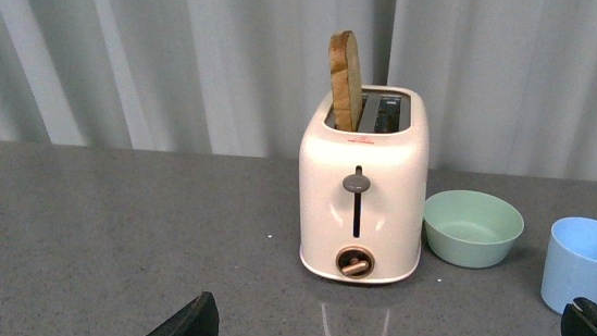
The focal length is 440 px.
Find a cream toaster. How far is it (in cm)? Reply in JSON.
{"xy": [363, 177], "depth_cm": 37.3}
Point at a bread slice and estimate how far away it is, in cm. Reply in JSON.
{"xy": [346, 83], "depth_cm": 41.3}
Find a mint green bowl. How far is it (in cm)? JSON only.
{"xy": [472, 226], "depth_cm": 57.0}
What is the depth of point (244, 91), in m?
0.681
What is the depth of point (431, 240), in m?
0.508
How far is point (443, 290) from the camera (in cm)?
46.8
